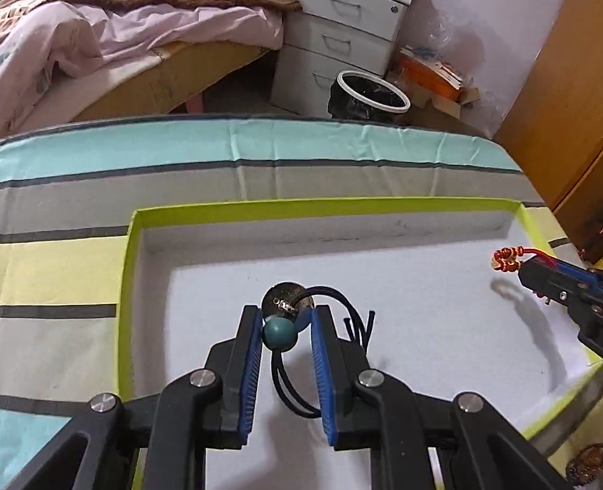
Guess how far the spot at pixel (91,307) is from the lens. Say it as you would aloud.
fourteen centimetres
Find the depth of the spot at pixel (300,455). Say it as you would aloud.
twelve centimetres
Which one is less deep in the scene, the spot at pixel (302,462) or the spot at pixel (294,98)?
the spot at pixel (302,462)
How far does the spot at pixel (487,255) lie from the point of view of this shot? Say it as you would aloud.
twenty-three centimetres
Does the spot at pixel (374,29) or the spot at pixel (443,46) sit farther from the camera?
the spot at pixel (443,46)
